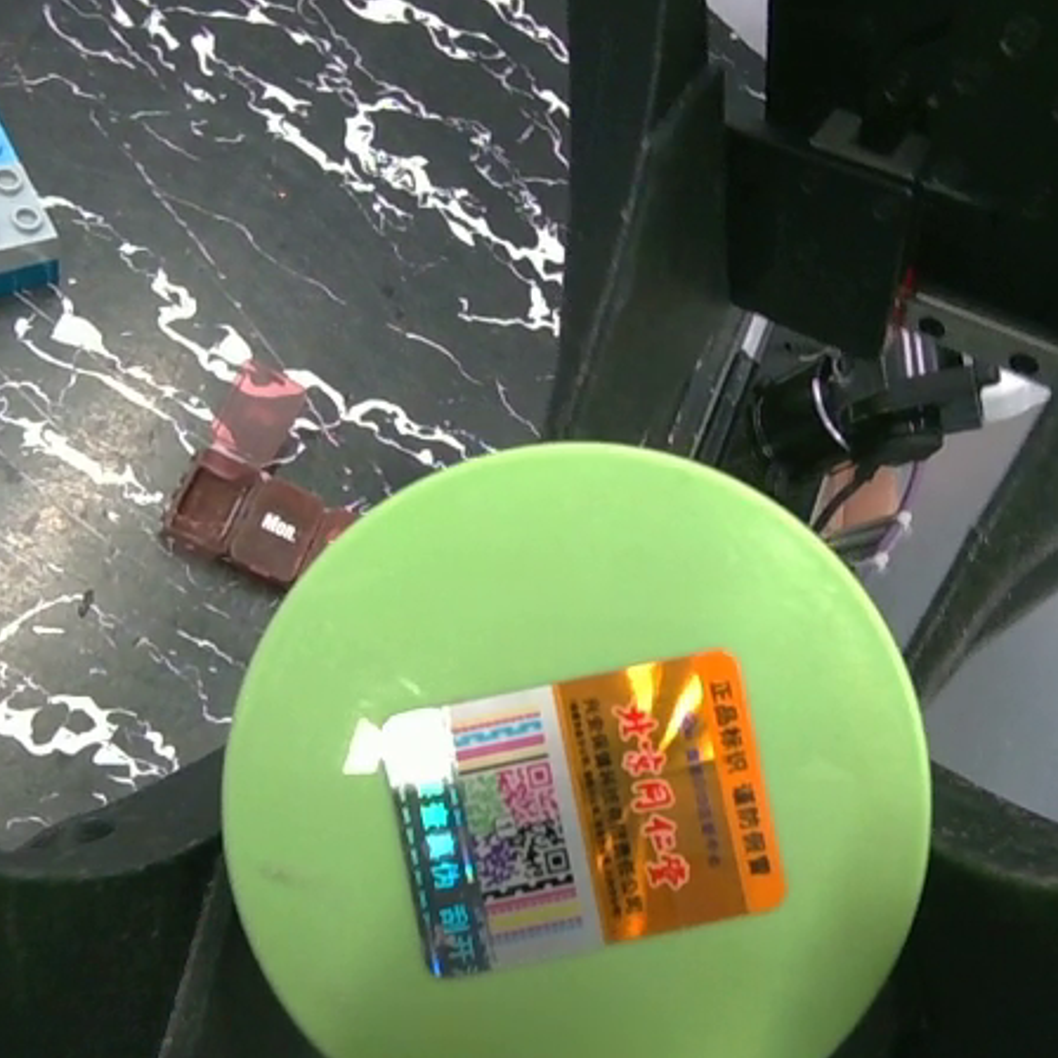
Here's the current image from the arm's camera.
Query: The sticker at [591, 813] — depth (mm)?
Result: Approximately 62 millimetres
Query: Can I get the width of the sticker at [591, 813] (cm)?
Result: Approximately 2.5 centimetres
